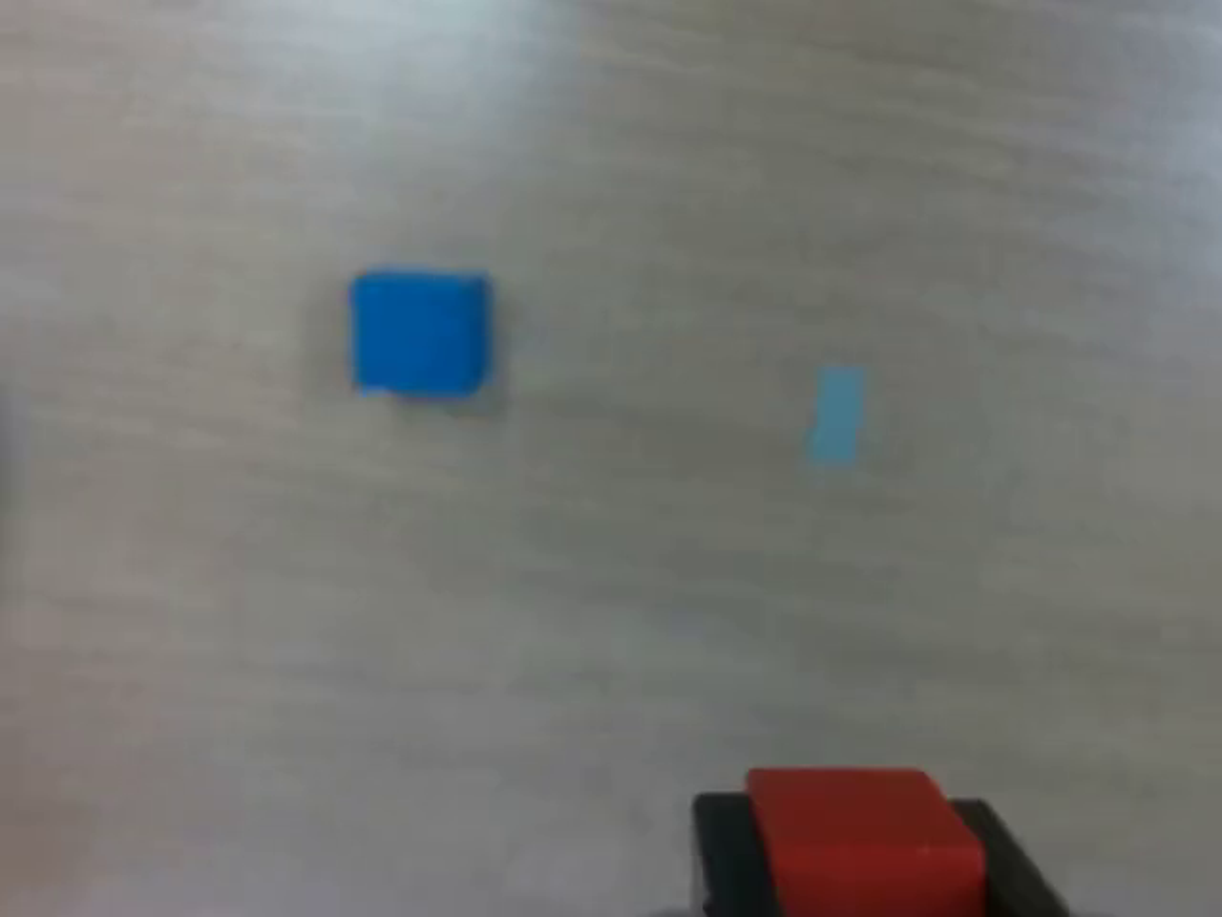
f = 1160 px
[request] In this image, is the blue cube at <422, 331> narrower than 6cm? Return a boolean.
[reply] true
